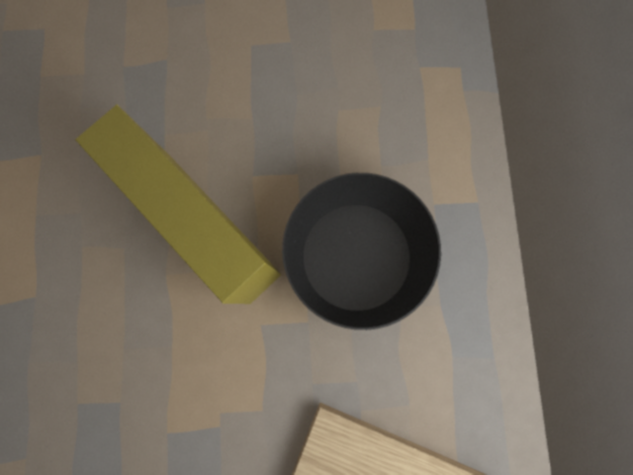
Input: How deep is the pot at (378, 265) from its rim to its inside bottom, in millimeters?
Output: about 65 millimeters
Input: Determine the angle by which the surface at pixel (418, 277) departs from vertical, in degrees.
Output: about 18 degrees
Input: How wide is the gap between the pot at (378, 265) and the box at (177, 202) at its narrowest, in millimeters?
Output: about 9 millimeters
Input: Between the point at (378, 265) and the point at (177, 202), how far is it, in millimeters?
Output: about 224 millimeters
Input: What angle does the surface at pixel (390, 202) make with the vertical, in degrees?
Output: about 20 degrees
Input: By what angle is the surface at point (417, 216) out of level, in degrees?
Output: about 82 degrees
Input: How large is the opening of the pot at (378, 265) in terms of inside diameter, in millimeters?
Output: about 147 millimeters
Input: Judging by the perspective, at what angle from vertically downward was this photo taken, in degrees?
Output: about 9 degrees
